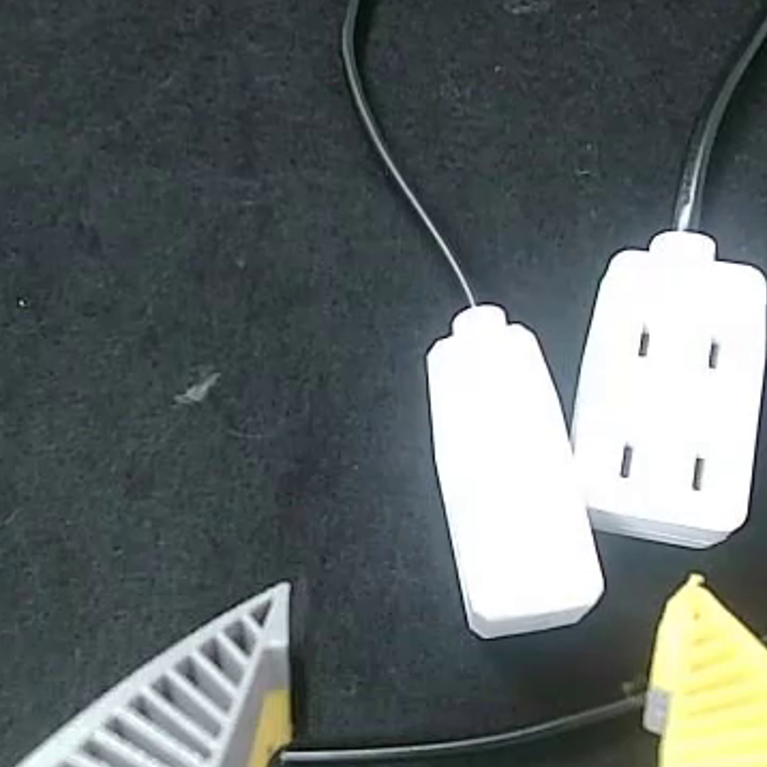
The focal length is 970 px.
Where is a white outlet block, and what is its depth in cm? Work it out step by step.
Location: (671, 373)
Edges: (652, 538), (688, 234)
Size in pixels = √((688 - 652)² + (538 - 234)²) = 306 px
Physical size ≈ 5.5 cm
Depth = focal length · physical size / size in pixels = 970 · 5.5 / 306 = 17.4 cm
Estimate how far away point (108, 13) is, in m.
0.205
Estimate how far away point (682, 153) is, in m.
0.190
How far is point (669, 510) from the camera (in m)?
0.157
